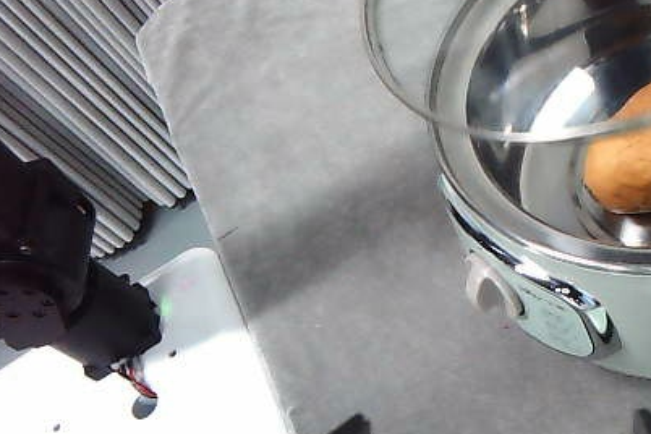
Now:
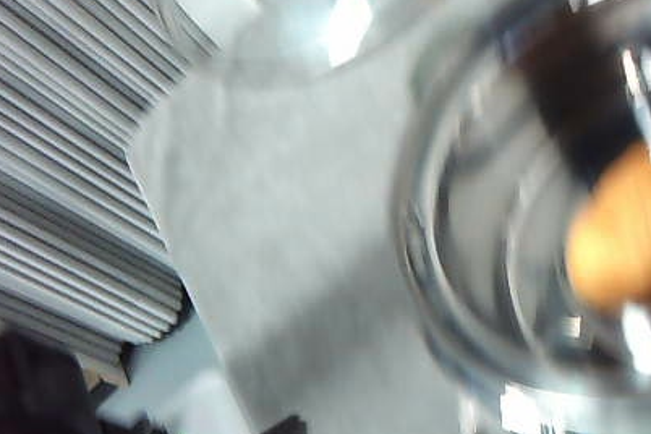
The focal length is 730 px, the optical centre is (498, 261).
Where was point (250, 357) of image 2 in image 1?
[243, 236]
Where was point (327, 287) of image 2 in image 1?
[331, 180]
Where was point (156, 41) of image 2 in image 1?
out of view
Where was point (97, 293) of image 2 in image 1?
hidden
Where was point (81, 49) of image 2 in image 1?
out of view
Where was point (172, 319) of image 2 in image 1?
[125, 243]
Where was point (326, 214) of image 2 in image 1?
[338, 115]
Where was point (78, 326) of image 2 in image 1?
hidden
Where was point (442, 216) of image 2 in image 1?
[476, 97]
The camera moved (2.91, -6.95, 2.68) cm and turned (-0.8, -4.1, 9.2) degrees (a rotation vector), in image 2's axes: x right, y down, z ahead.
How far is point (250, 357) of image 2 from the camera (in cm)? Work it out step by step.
Same point in image 1: (243, 236)
Lens distortion: small
Corrected for the turn = (243, 236) rotated by (0.8, 4.1, -9.2) degrees = (299, 263)
Parallax in y = 263 - 357 = -94 px
Pixels from centre = 263 - 261 = 2 px
Depth = (focal length * move down - pixels from centre * move ahead) / parallax = (730 * (-6.95) - 2 * 2.68) / (-94) = (-5073.5 - 5.36) / (-94) = -5078.86 / (-94) = 54.0 cm
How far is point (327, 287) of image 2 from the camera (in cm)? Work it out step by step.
Same point in image 1: (331, 180)
Lens distortion: small
Corrected for the turn = (331, 180) rotated by (0.8, 4.1, -9.2) degrees = (373, 194)
Parallax in y = 194 - 287 = -93 px
Pixels from centre = 194 - 261 = -67 px
Depth = (focal length * move down - pixels from centre * move ahead) / parallax = (730 * (-6.95) - (-67) * 2.68) / (-93) = (-5073.5 - (-179.56)) / (-93) = -4893.94 / (-93) = 52.6 cm
